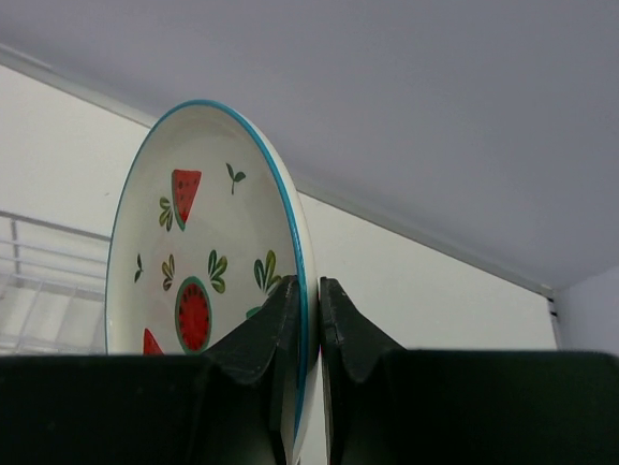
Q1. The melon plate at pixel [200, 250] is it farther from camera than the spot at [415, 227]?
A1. Nope.

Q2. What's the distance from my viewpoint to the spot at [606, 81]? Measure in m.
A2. ~0.466 meters.

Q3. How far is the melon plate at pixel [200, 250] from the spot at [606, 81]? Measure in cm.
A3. ~50.0 centimeters.

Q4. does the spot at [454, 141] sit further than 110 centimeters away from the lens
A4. Nope.

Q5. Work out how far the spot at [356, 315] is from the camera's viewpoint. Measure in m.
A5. ~0.103 meters.

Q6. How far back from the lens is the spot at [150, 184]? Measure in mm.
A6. ~226 millimeters.

